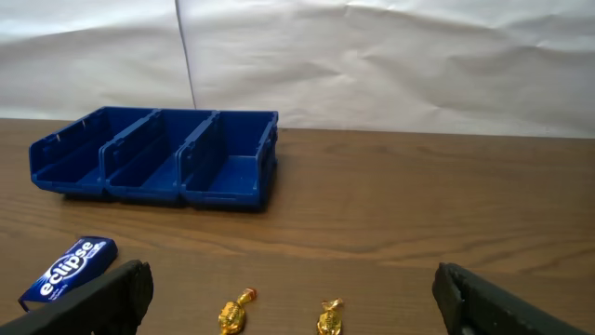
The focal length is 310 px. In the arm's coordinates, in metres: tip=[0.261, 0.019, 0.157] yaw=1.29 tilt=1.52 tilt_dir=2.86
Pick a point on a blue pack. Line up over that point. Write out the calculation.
Blue pack: pixel (87, 259)
Going straight down, the gripper lands: below the image
Gap right in the image ≈ -0.201 m
Gap up in the image ≈ 0.128 m
Image right, in the arm's axes = (cos(yaw), sin(yaw)) = (cos(1.29), sin(1.29)) = (0.277, 0.961)
Image up, in the arm's axes = (-sin(yaw), cos(yaw)) = (-0.961, 0.277)
Move = gap right · image right + gap up · image up = -0.201 · (0.277, 0.961) + 0.128 · (-0.961, 0.277) = (-0.179, -0.158) m
New position = tip + move = (0.261, 0.019) + (-0.179, -0.158) = (0.082, -0.139) m
Length of the move = √((-0.179)² + (-0.158)²) = 0.239 m
Lined up before the move (within 0.02 m)? 0.239 ≥ 0.02, so no
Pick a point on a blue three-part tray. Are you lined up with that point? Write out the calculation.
Blue three-part tray: pixel (152, 154)
Going straight down, the gripper lands: below the image
Gap right in the image ≈ -0.223 m
Gap up in the image ≈ 0.324 m
Image right, in the arm's axes = (cos(yaw), sin(yaw)) = (cos(1.29), sin(1.29)) = (0.277, 0.961)
Image up, in the arm's axes = (-sin(yaw), cos(yaw)) = (-0.961, 0.277)
Move = gap right · image right + gap up · image up = -0.223 · (0.277, 0.961) + 0.324 · (-0.961, 0.277) = (-0.373, -0.125) m
New position = tip + move = (0.261, 0.019) + (-0.373, -0.125) = (-0.112, -0.106) m
Length of the move = √((-0.373)² + (-0.125)²) = 0.393 m
Lined up (within 0.02 m)? 0.393 ≥ 0.02, so no
